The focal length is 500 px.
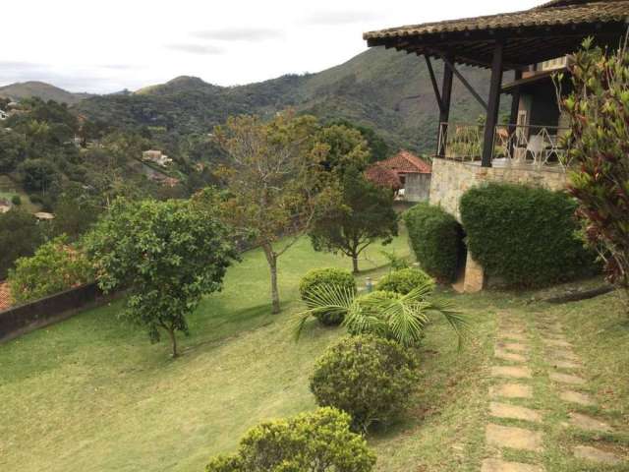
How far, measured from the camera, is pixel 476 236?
10.8 meters

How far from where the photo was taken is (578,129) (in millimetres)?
4742

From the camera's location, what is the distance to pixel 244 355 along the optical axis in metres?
12.5

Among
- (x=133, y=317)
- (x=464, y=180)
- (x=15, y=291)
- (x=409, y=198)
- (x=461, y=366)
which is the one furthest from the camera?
(x=409, y=198)

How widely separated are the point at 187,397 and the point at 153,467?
10.6 ft

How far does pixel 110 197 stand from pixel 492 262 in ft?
130

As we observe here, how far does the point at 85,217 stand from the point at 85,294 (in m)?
8.62

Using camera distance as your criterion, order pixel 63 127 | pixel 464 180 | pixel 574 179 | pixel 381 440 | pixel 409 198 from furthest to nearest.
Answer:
1. pixel 63 127
2. pixel 409 198
3. pixel 464 180
4. pixel 381 440
5. pixel 574 179

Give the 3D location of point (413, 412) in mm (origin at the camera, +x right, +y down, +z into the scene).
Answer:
(1253, 2238, 6375)

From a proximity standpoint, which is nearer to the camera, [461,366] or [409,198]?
[461,366]

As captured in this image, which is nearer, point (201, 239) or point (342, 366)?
point (342, 366)

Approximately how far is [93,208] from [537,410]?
2696 centimetres

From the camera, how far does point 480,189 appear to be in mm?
10711

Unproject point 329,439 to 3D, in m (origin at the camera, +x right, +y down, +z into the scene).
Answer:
(0.13, 1.70, 4.21)

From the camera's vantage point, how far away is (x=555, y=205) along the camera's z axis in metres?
9.90

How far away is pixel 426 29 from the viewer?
1092cm

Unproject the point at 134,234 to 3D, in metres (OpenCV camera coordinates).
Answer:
(-5.25, -0.04, 14.62)

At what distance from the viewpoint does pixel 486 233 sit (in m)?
10.6

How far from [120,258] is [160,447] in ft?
24.4

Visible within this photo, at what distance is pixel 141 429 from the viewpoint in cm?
952

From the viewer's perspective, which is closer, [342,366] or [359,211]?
[342,366]

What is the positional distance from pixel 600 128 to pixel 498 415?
312 cm

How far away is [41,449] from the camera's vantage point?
32.8ft
